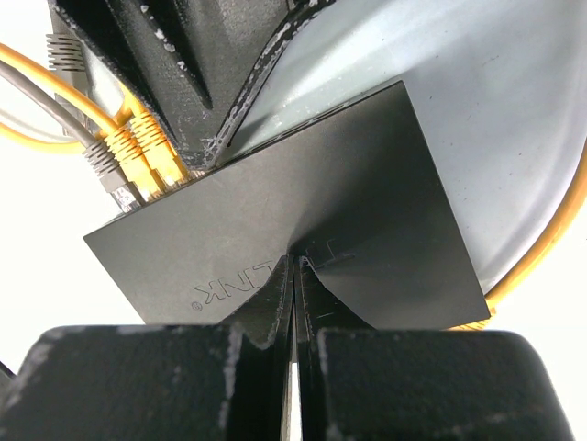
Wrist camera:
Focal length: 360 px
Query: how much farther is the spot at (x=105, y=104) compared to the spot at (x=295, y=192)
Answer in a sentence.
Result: The spot at (x=105, y=104) is more remote from the camera than the spot at (x=295, y=192) by 2.7 cm.
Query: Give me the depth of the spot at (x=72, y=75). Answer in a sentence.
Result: The spot at (x=72, y=75) sits 15.8 cm from the camera.
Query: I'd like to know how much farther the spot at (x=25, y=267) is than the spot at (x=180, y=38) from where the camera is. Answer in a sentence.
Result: In this image, the spot at (x=25, y=267) is behind the spot at (x=180, y=38) by roughly 12.5 cm.
